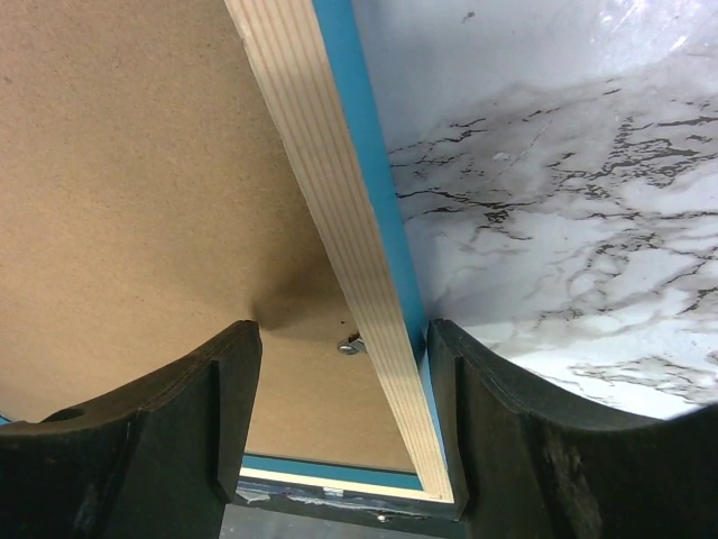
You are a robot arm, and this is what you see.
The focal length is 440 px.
### is the camera less than 8 inches away from pixel (453, 376)
Yes.

### What distance separates pixel (569, 27) from the camera? Reply in plain English.
In camera coordinates, pixel (569, 27) has a depth of 3.2 inches.

### How far off is the clip located at (350, 347) from whoever took this picture? Reply in plain English.
The camera sees the clip located at (350, 347) at a depth of 6.4 inches.

